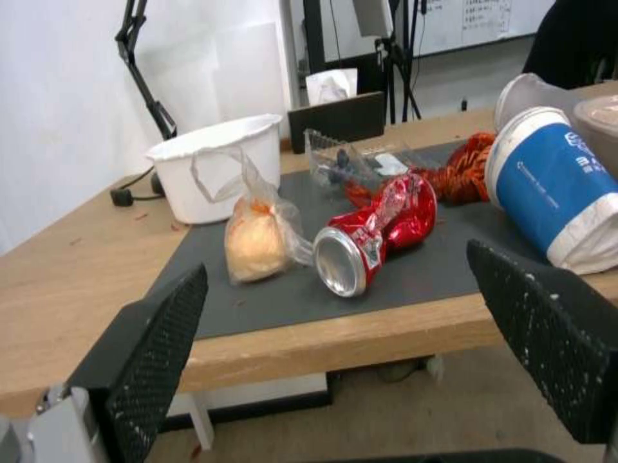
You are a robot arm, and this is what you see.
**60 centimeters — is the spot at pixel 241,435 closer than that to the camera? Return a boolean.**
False

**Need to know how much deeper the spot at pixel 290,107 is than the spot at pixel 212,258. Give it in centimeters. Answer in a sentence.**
The front-to-back separation from the spot at pixel 212,258 back to the spot at pixel 290,107 is 42.0 centimeters.

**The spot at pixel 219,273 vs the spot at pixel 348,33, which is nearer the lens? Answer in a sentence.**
Of the spot at pixel 219,273 and the spot at pixel 348,33, the camera is closer to the spot at pixel 219,273.

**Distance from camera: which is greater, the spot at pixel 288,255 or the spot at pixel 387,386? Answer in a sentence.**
Of the spot at pixel 288,255 and the spot at pixel 387,386, the more distant from the viewpoint is the spot at pixel 387,386.

